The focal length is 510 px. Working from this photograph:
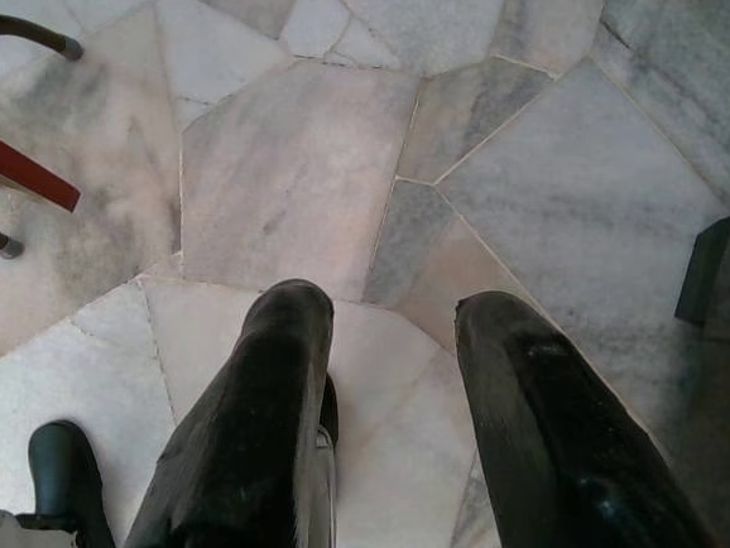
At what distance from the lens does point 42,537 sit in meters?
0.511

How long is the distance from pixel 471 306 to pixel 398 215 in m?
0.575

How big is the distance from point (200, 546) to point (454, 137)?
669 millimetres

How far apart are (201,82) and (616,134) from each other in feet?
1.848

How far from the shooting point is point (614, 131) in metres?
0.688

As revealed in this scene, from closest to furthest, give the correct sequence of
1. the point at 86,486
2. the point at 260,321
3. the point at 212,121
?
the point at 260,321 < the point at 86,486 < the point at 212,121

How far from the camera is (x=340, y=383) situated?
0.646 m

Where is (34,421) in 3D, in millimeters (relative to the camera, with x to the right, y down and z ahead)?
(-410, 183, 629)

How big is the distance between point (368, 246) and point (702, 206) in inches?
17.96

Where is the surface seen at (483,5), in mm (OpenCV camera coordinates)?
(161, -368, 698)

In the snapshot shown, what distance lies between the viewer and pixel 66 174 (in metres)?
0.662

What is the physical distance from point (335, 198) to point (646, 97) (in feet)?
1.473

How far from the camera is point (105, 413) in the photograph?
632mm

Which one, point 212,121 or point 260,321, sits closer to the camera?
point 260,321

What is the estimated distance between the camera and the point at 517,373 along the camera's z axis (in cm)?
6.8

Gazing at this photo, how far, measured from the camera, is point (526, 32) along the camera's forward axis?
69.7 cm

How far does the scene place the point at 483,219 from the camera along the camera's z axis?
66.9 cm

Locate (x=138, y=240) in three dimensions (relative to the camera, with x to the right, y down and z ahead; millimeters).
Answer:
(-292, -43, 655)

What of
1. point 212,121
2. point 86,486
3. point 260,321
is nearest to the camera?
point 260,321

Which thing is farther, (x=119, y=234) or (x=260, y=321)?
(x=119, y=234)

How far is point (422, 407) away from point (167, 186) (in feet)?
1.430

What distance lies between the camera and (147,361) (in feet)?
2.099

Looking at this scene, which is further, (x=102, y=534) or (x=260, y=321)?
(x=102, y=534)
